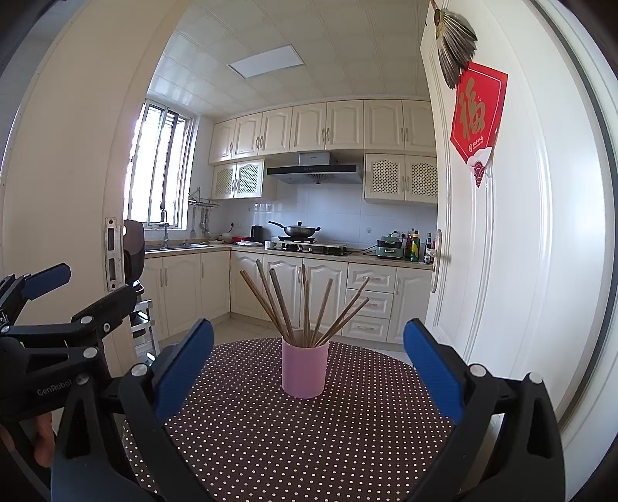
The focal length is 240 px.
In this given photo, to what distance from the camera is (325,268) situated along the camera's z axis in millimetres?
1970

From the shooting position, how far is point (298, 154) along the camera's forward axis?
7.188 ft

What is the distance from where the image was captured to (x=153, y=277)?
1440 mm

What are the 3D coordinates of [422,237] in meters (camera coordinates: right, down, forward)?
(1.092, -0.148, 2.087)

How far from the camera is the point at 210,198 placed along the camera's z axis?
2.658m

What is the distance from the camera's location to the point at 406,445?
0.234 meters

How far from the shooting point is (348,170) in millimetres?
1930

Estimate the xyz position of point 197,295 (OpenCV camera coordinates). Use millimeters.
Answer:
(-945, 369, 1892)

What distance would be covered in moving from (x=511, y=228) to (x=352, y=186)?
6.726ft

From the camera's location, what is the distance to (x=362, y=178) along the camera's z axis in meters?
2.106

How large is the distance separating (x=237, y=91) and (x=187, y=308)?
6.689 ft

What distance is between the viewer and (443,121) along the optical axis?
707mm

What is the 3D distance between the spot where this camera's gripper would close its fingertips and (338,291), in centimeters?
185.2

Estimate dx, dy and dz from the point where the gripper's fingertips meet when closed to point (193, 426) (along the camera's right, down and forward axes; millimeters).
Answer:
(-165, 215, 119)

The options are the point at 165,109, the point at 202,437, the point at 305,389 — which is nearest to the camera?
the point at 202,437

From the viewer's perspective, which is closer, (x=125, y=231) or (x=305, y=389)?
(x=305, y=389)

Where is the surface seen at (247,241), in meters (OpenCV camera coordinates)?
(-0.635, -0.116, 2.496)

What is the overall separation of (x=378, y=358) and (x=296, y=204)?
7.203 ft

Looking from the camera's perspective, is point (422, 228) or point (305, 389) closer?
point (305, 389)

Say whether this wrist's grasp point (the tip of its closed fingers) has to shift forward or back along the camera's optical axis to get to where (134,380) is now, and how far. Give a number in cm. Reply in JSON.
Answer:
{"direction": "back", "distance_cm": 7.2}

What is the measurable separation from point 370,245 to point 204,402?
2160mm

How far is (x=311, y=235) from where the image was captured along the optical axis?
2296 mm

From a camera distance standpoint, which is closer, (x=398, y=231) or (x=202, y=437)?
(x=202, y=437)

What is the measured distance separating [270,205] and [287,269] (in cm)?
91.1

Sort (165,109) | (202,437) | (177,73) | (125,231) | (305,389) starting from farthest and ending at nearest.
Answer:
(165,109), (177,73), (125,231), (305,389), (202,437)

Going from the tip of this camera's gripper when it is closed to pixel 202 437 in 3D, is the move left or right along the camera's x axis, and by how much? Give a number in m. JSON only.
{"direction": "left", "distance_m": 0.144}

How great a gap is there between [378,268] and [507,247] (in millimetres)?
1460
